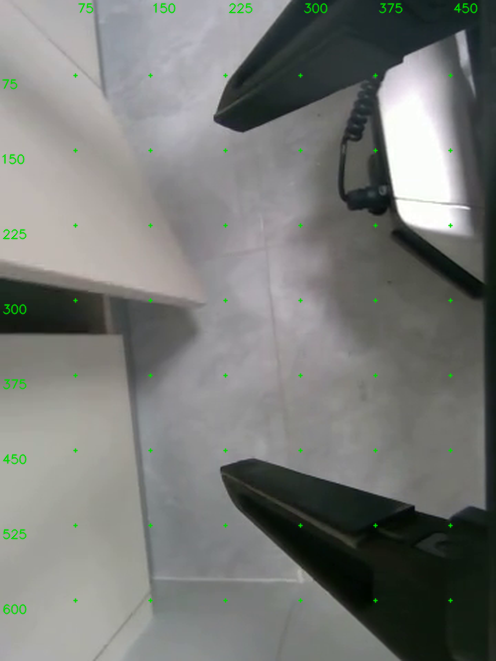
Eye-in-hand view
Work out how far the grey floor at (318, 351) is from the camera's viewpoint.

The camera sees the grey floor at (318, 351) at a depth of 73.1 cm.

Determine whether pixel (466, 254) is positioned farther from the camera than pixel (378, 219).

No.

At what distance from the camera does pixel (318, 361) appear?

The distance from the camera to pixel (318, 361) is 73.1 cm.

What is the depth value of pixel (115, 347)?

The photo places pixel (115, 347) at a depth of 66.8 cm.

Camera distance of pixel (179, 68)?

Measured from the camera, pixel (179, 68) is 78.9 cm away.

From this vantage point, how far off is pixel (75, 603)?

Pixel (75, 603) appears at a camera distance of 49.5 cm.

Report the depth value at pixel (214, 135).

In camera coordinates, pixel (214, 135) has a depth of 77.5 cm.

